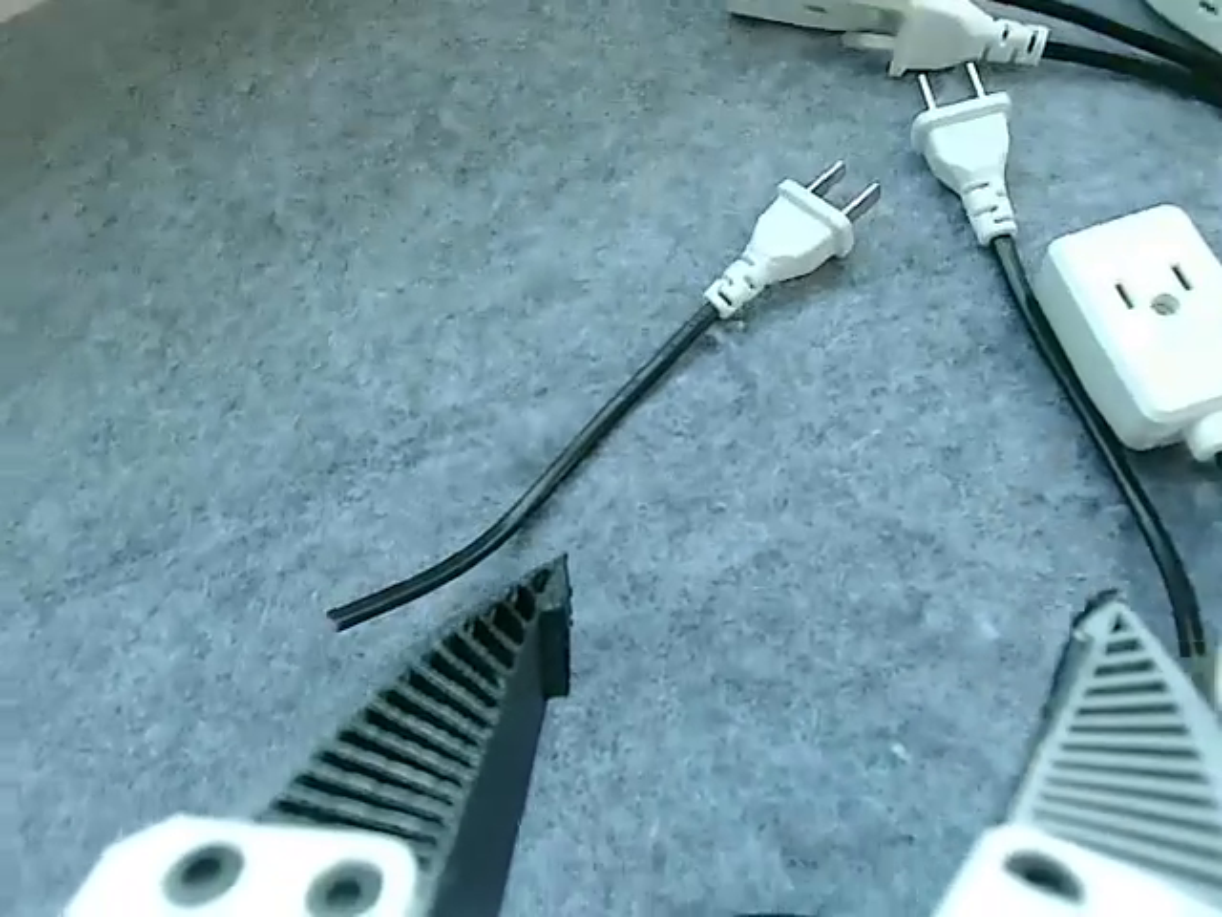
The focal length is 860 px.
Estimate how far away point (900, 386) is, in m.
0.207
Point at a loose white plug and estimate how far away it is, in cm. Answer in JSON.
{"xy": [799, 226], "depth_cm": 21.8}
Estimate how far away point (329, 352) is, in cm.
25.7
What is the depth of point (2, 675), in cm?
24.3
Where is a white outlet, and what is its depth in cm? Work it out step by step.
Position in the image: (1146, 318)
Edges: (1127, 214), (1127, 446)
Span in pixels = 446 - 214 = 232 px
True span ~ 5.1 cm
Distance from the camera = focal length * true span / span in pixels = 860 * 5.1 / 232 = 18.9 cm
